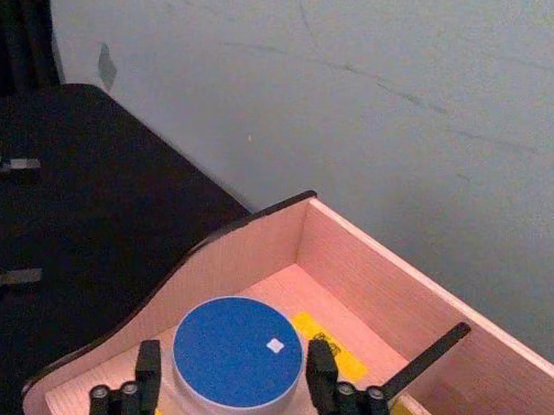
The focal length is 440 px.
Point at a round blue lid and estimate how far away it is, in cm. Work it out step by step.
Location: (237, 351)
Opposite edges: (224, 404), (251, 299)
Span in the image = √((251 − 224)² + (404 − 299)²) = 108 px
Physical span ≈ 3.9 cm
Distance = focal length × physical span ÷ span in the image = 440 × 3.9 ÷ 108 = 15.9 cm
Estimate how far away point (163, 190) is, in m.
0.502
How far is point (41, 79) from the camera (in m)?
0.838
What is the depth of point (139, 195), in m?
0.492
